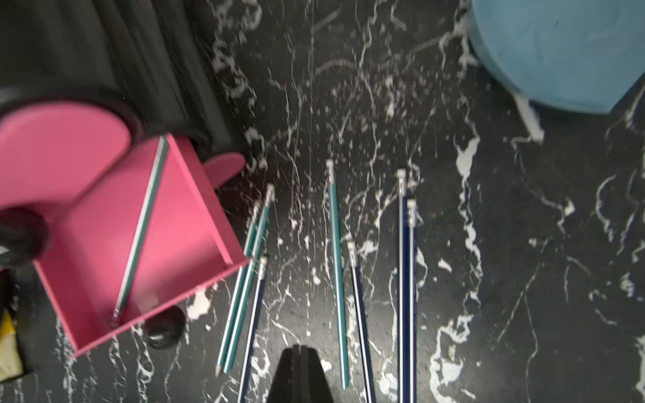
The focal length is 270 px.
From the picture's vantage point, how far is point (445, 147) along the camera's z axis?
218 mm

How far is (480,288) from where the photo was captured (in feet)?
0.69

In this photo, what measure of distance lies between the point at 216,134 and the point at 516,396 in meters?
0.29

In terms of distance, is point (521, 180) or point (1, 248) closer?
point (1, 248)

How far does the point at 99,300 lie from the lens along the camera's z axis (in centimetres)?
21.2

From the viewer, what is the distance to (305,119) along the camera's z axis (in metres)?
0.25

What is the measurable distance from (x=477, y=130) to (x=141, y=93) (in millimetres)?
229

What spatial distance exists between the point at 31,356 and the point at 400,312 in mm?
535

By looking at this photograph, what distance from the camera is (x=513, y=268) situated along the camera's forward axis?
0.21m

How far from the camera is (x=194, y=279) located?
193mm

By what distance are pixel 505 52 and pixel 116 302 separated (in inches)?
14.03

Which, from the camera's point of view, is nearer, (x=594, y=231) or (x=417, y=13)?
(x=594, y=231)

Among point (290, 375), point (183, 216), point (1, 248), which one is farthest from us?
point (183, 216)

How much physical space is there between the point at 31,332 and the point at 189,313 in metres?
0.30

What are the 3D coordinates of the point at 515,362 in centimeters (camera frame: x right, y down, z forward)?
(14.1, 11.1, 20.5)

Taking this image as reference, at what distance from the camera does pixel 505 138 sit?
8.21 inches

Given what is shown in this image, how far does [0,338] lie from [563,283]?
27.04 inches

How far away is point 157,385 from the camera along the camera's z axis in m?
0.29

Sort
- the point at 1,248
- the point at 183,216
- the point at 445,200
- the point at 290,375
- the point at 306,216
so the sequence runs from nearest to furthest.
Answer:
1. the point at 290,375
2. the point at 1,248
3. the point at 183,216
4. the point at 445,200
5. the point at 306,216

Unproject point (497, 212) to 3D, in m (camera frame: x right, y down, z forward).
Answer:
(0.129, 0.008, 0.209)

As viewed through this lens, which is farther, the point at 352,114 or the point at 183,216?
the point at 352,114

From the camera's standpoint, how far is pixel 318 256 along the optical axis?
0.24 metres

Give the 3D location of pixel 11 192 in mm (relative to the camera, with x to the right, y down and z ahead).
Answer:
(-155, -4, 120)
